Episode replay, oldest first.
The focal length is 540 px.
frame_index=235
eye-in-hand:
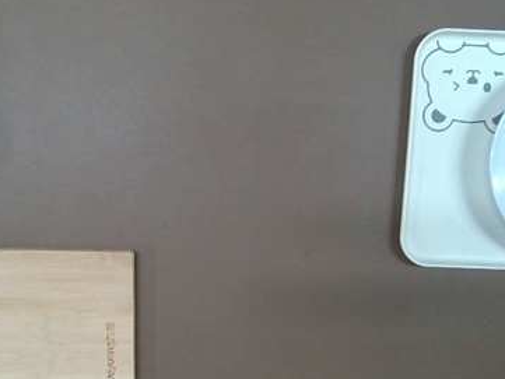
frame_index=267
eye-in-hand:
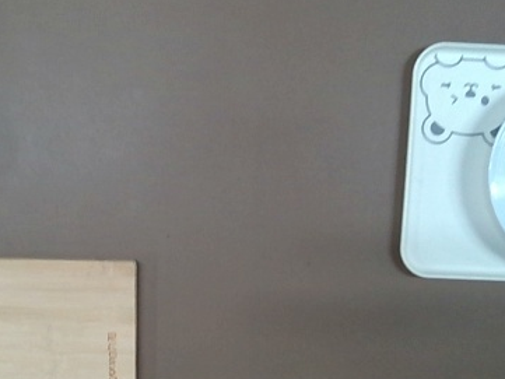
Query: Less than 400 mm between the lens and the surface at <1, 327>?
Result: Nope.
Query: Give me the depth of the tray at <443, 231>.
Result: About 649 mm from the camera.
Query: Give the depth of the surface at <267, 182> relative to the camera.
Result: It's roughly 635 mm from the lens.
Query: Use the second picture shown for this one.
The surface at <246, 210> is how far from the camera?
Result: I'd say 634 mm.
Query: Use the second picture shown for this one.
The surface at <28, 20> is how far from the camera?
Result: The depth is 608 mm.
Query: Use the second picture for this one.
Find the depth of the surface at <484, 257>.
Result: Its depth is about 652 mm.
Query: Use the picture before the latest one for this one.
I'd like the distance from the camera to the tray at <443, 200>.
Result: 643 mm, roughly.
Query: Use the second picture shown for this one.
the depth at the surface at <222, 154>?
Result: 630 mm, roughly.
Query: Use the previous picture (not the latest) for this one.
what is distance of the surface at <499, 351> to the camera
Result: It's about 660 mm away.
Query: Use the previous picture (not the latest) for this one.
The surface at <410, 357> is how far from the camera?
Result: It's about 652 mm away.
